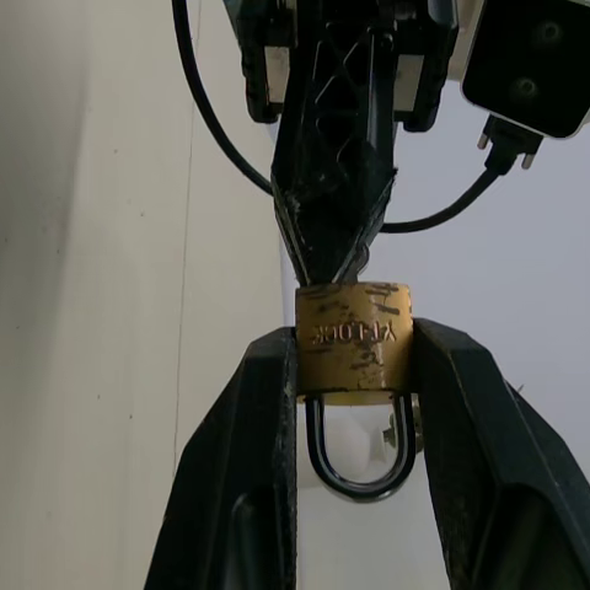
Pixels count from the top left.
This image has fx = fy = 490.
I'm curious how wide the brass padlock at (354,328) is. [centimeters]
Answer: 2.2 cm
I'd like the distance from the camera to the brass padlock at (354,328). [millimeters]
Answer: 93 mm
